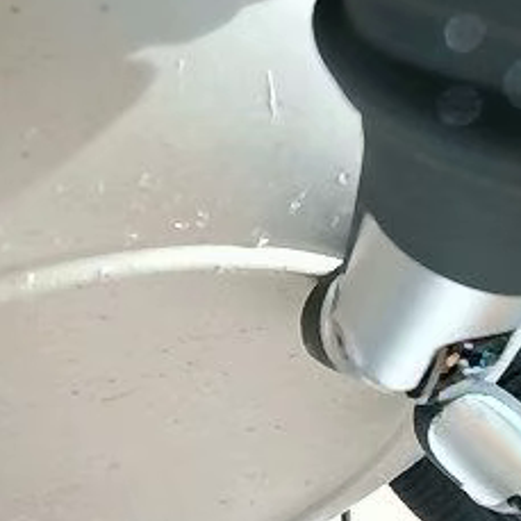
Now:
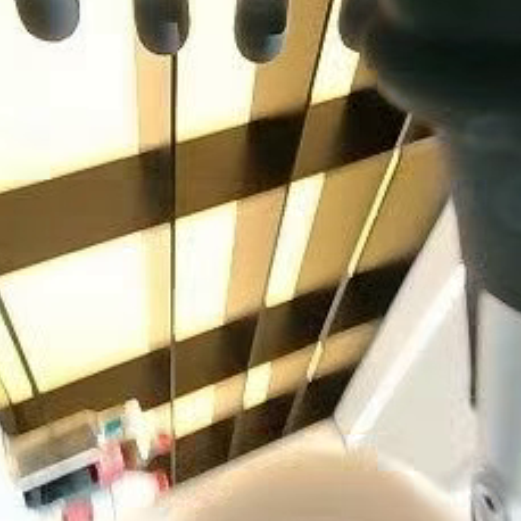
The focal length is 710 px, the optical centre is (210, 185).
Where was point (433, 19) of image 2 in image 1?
on the gripper
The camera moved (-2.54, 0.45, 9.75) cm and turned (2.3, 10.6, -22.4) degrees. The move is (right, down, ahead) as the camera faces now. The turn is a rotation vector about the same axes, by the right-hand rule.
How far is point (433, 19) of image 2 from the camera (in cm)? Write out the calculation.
Match in image 1: it moves with the camera, so can't triangulate
Depth by eye ≈ 6.6 cm
